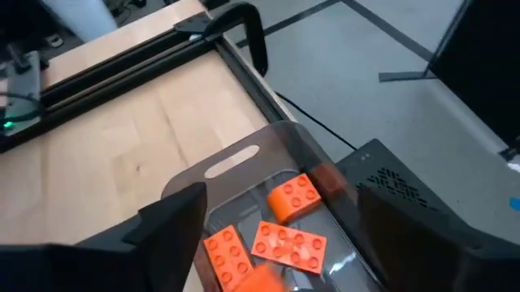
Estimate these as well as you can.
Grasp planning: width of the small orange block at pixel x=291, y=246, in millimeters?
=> about 31mm
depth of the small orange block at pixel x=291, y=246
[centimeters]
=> about 23cm
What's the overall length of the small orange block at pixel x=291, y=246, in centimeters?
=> about 6cm
